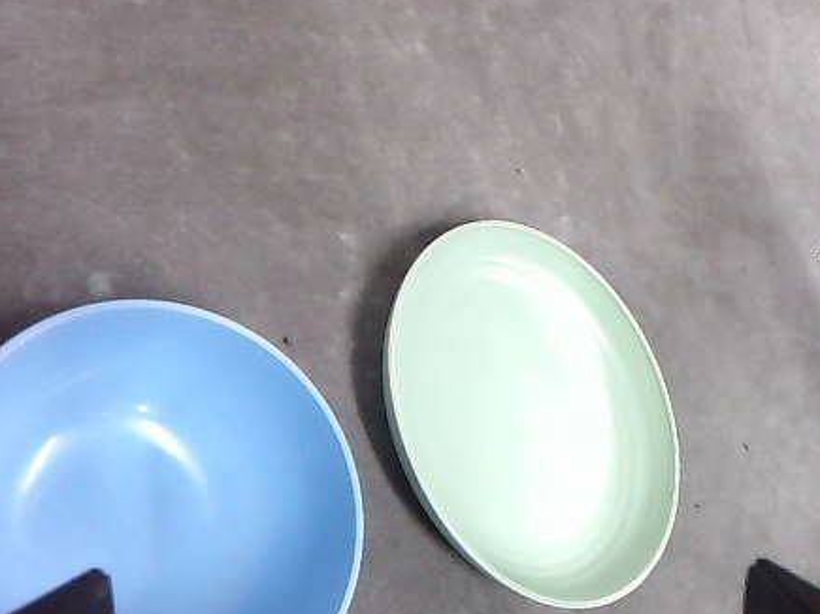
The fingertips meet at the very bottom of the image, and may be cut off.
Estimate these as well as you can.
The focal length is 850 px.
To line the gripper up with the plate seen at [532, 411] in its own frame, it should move 0.05 metres to the right and 0.10 metres down.
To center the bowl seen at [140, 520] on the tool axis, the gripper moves 0.10 metres to the left and 0.08 metres down.
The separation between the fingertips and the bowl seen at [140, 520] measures 0.21 metres.
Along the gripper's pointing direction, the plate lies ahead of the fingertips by 0.31 metres.
